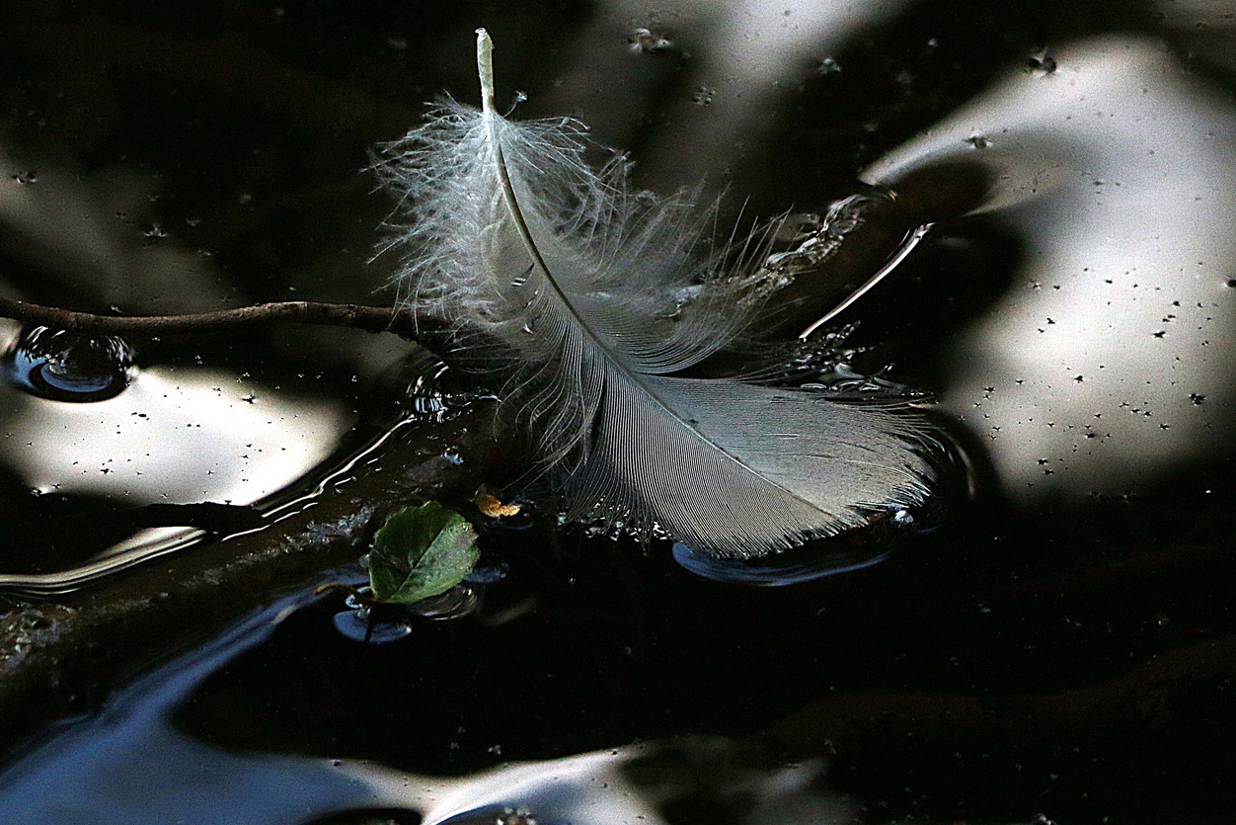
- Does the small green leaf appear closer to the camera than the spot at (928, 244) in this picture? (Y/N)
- Y
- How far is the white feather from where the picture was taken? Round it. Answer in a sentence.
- The distance from the camera to the white feather is 11 inches.
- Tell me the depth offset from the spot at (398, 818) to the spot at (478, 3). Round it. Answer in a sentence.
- With the spot at (398, 818) set to zero depth, the spot at (478, 3) sits at 4 inches.
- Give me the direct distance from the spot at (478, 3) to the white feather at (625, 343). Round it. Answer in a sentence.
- The spot at (478, 3) and the white feather at (625, 343) sit about 3 inches from each other.
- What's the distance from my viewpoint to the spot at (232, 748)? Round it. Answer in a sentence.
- From where the picture was taken, the spot at (232, 748) is about 10 inches away.
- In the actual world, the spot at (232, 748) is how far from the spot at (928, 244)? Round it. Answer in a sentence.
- In the real scene, the spot at (232, 748) and the spot at (928, 244) are separated by 5 inches, point to point.
